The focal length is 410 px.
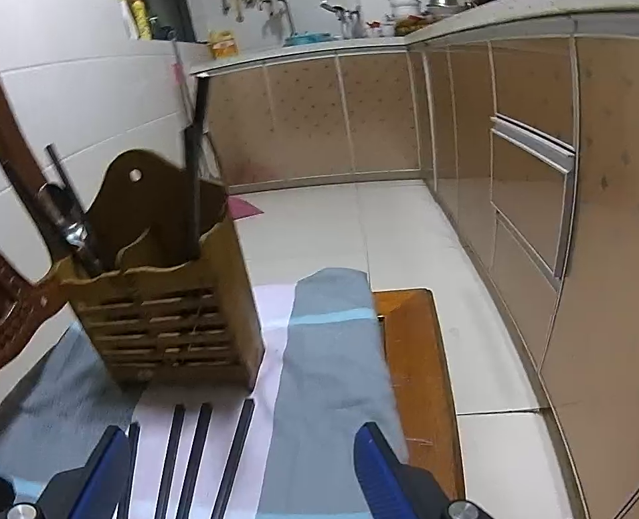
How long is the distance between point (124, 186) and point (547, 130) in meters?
0.718

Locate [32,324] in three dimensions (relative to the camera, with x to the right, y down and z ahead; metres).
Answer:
(-0.290, 0.057, 0.343)

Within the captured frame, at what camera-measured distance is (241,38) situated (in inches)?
92.97

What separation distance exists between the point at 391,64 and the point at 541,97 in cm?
145.9

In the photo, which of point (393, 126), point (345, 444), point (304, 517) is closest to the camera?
point (304, 517)

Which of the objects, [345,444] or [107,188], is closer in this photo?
[345,444]

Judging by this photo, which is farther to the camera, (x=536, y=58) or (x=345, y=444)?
(x=536, y=58)

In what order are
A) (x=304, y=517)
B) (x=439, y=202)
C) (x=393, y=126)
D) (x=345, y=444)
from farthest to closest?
(x=393, y=126), (x=439, y=202), (x=345, y=444), (x=304, y=517)

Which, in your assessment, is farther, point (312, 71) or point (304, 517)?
point (312, 71)

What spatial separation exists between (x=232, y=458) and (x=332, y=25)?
8.282ft

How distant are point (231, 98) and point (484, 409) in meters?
1.939

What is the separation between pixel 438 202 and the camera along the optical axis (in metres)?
1.830

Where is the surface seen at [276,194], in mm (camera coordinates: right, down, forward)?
(-227, -356, 2243)

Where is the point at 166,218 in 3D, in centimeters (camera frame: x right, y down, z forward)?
(-12.2, -3.6, 31.8)

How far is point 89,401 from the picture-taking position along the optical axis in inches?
12.88

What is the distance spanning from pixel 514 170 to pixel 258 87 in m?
1.581

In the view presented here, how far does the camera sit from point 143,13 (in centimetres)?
150.0

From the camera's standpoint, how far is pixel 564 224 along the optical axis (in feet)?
2.084

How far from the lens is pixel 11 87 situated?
0.760 meters

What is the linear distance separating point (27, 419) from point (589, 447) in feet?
2.598

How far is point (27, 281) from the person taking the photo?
0.350 metres

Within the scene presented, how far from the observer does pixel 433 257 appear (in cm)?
141.3

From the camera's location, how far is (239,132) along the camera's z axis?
7.175 feet
